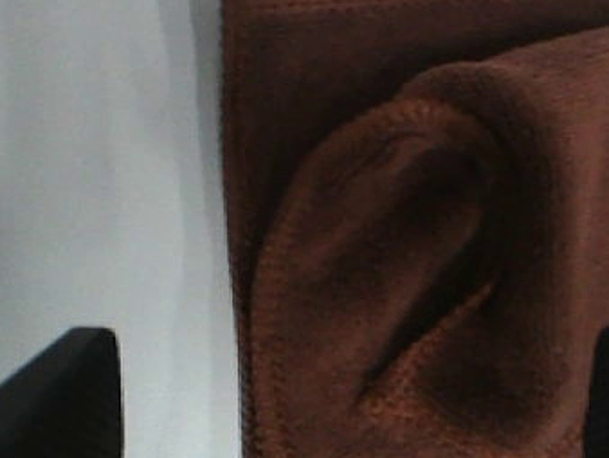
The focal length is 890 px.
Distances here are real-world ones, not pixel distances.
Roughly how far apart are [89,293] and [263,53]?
0.054 metres

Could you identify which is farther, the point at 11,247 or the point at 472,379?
the point at 472,379

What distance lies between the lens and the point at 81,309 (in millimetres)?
164

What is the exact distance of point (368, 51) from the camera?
0.560 ft

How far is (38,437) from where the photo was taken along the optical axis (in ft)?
0.311

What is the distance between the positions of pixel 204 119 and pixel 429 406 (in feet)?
0.243

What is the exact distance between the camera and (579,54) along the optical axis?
0.578 feet

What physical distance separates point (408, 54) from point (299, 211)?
3.8cm

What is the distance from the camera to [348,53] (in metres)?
0.170

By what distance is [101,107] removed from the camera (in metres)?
0.159

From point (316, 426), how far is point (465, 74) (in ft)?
0.245

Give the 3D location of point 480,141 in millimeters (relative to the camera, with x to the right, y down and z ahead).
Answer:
(33, -17, 167)

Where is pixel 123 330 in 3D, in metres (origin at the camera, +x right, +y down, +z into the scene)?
(-0.033, 0.018, 0.168)

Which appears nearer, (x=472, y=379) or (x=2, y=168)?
(x=2, y=168)

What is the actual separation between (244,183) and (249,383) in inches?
1.46

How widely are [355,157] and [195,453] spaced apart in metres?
0.064

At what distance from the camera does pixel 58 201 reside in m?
0.160

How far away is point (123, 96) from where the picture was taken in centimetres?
16.0

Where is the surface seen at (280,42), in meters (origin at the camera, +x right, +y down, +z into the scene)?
(-0.005, -0.035, 0.165)

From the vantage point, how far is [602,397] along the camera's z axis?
0.380 feet
